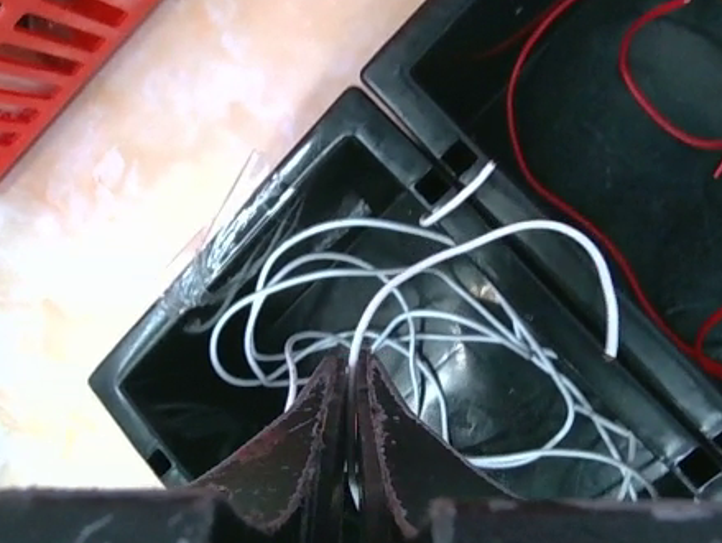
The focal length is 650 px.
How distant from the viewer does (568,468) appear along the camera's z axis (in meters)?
0.215

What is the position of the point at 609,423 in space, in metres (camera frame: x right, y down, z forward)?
(0.079, 0.048, 0.202)

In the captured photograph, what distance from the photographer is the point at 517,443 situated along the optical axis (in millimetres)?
224

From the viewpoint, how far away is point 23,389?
12.02 inches

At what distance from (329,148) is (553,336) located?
7.4cm

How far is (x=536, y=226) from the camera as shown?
152 mm

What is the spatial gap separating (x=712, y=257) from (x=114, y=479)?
26.0 centimetres

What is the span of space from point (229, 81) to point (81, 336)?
0.133 metres

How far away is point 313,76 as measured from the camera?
255 millimetres

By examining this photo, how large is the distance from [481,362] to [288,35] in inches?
5.84

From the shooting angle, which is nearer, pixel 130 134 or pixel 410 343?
pixel 410 343

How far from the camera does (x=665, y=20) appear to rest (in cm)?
21.1

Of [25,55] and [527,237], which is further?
[25,55]

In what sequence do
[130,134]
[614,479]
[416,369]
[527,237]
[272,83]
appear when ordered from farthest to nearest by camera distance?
[130,134]
[272,83]
[416,369]
[614,479]
[527,237]

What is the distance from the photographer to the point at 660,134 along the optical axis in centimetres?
21.2

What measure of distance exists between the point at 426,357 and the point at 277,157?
10.0 cm

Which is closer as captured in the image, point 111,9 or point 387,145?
point 387,145

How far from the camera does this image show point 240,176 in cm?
26.6

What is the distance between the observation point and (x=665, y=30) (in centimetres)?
21.1

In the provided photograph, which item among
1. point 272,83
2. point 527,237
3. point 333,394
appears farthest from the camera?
point 272,83

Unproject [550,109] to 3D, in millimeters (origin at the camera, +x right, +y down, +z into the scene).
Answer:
(65, -56, 222)

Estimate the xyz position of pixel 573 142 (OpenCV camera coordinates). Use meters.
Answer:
(0.073, -0.044, 0.220)

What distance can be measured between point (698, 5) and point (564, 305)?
0.413 ft
